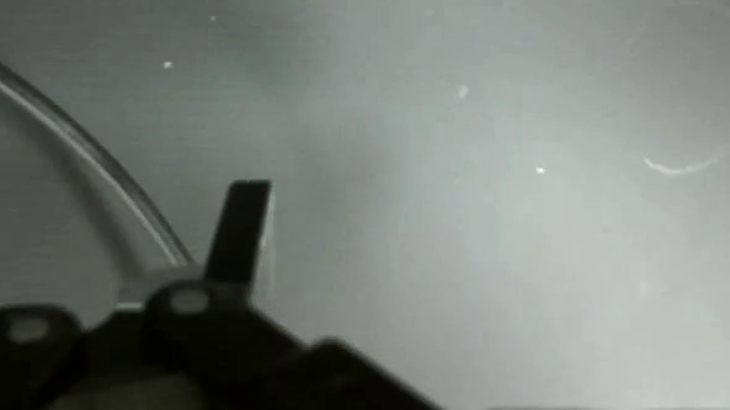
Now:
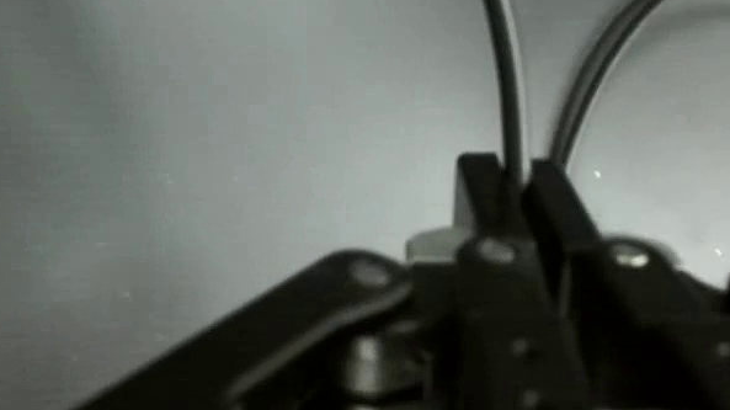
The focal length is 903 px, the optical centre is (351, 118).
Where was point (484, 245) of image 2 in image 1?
on the gripper
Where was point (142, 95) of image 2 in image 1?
[447, 374]
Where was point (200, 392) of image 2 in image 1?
on the gripper
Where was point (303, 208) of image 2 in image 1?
out of view
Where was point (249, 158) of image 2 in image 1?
out of view
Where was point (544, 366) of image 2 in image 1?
on the gripper
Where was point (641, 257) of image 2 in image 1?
on the gripper
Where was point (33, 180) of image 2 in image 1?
out of view
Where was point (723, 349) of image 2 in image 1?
on the gripper
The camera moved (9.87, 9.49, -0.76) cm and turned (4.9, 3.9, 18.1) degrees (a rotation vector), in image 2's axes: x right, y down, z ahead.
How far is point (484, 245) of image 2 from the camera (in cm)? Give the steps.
In image 1: it moves with the camera, so can't triangulate
Depth by eye ≈ 12.9 cm
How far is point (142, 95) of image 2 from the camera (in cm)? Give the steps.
In image 1: (447, 374)
Lens distortion: small
With the camera's turn undone = (447, 374) rotated by (-4.9, -3.9, -18.1) degrees = (476, 422)
Parallax in x = 476 - 142 = 334 px
Pixels from centre = 476 - 351 = 125 px
Depth = (focal length · move right - pixels from centre · move ahead) / parallax = (903 · 9.87 - 125 · (-0.76)) / 334 = (8912.61 - (-95)) / 334 = 9007.61 / 334 = 27.0 cm
